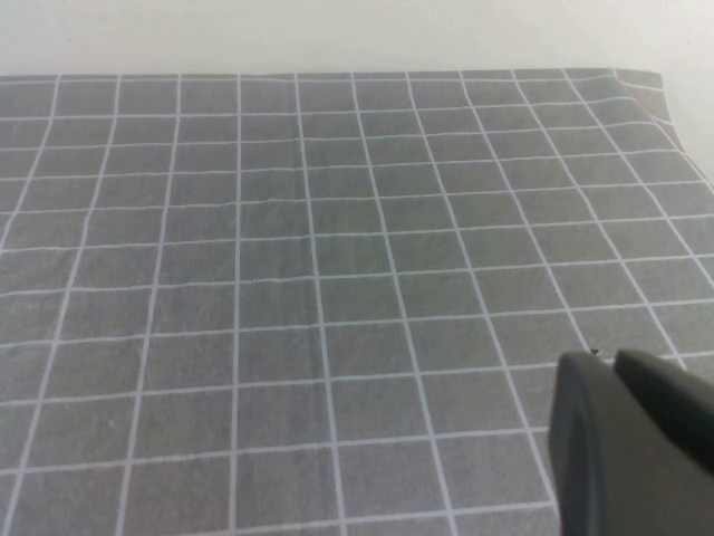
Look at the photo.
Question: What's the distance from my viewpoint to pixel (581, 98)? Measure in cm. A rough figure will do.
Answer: Pixel (581, 98) sits about 55 cm away.

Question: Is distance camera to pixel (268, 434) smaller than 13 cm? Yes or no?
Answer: no

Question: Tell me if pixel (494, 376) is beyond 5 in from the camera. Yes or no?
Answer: yes

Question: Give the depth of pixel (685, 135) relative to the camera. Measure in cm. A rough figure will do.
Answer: Approximately 62 cm.

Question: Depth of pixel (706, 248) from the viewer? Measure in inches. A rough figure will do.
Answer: About 16 in.

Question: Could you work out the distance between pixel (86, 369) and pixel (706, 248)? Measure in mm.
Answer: About 354 mm apart.

